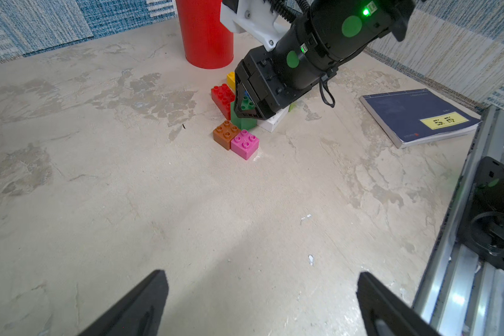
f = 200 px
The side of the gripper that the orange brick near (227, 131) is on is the left.
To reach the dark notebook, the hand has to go right.
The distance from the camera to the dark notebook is 38.5 cm.
